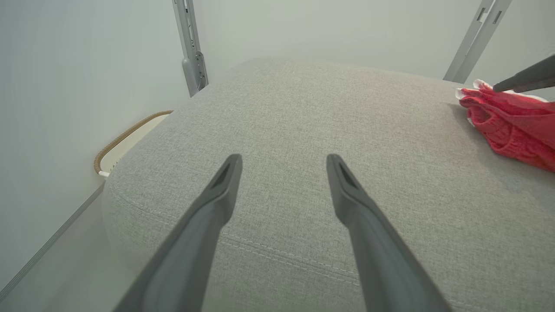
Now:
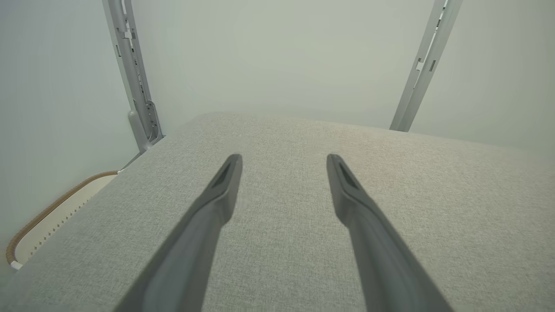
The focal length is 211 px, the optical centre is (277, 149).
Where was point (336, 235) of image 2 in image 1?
[387, 147]
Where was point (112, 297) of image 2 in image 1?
[205, 169]
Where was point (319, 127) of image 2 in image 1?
[370, 69]
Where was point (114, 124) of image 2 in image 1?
[170, 69]
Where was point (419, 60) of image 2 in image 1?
[482, 9]
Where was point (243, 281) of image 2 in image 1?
[307, 168]
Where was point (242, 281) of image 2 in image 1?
[307, 168]
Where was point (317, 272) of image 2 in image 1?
[370, 169]
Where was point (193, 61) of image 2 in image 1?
[241, 9]
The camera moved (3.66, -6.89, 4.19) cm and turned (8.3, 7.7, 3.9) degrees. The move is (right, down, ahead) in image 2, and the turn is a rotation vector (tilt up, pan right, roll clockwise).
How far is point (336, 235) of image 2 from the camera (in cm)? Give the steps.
Same point in image 1: (387, 147)
Lens distortion: small
Corrected for the turn = (387, 147) rotated by (-8.3, -7.7, -3.9) degrees = (354, 171)
Shift in y = 171 − 235 = -64 px
Pixels from centre = 171 − 149 = 22 px
Depth = (focal length × move down − pixels from centre × move ahead) ÷ shift = (211 × (-6.89) − 22 × 4.19) ÷ (-64) = (-1453.79 − 92.18) ÷ (-64) = -1545.97 ÷ (-64) = 24.2 cm
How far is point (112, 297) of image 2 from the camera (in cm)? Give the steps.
Same point in image 1: (205, 169)
Lens distortion: too large to triangulate
Estimated depth ≈ 17.7 cm
